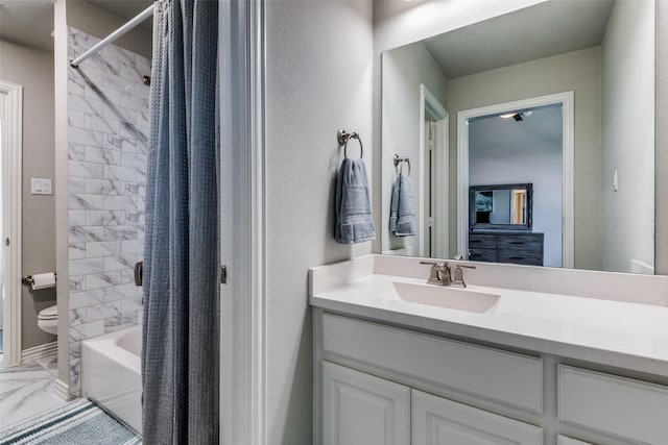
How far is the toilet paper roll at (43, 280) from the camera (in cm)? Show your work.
Edges: (31, 283), (56, 280)
Actual size ≈ 18.6 cm
Apparent size = sqrt((56 - 31)^2 + (283 - 280)^2) = 25 px
Focal length ≈ 320 px
Depth = focal length * actual size / apparent size = 320 * 18.6 / 25 = 238.1 cm
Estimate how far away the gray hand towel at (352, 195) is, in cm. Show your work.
Edges: (354, 158), (354, 243)
Actual size ≈ 35.3 cm
Apparent size = 243 - 158 = 85 px
Depth = focal length * actual size / apparent size = 320 * 35.3 / 85 = 132.9 cm
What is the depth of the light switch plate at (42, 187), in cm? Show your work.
Edges: (30, 186), (52, 186)
Actual size ≈ 16.5 cm
Apparent size = 52 - 30 = 22 px
Depth = focal length * actual size / apparent size = 320 * 16.5 / 22 = 240.0 cm
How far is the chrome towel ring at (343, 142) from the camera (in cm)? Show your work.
Edges: (336, 133), (363, 148)
Actual size ≈ 13.5 cm
Apparent size = sqrt((363 - 336)^2 + (148 - 133)^2) = 31 px
Depth = focal length * actual size / apparent size = 320 * 13.5 / 31 = 139.4 cm
